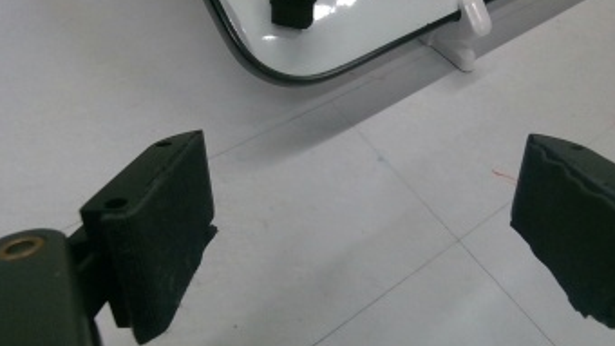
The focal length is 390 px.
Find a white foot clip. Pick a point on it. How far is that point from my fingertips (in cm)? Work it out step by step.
Where the fingertips would meet: pixel (357, 175), depth ≈ 10.8 cm
White foot clip: pixel (451, 38), depth ≈ 20.5 cm
Ahead = object depth − fingertip depth = 20.5 − 10.8 = 9.7 cm
Right of the fingertips ≈ 5.4 cm
Down from the fingertips ≈ -7.6 cm
Total distance = √(ahead² + right² + down²) = √(9.7² + 5.4² + (-7.6)²) = 13.5 cm
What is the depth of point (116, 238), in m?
0.07
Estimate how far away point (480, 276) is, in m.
0.15
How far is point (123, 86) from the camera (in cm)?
19.7
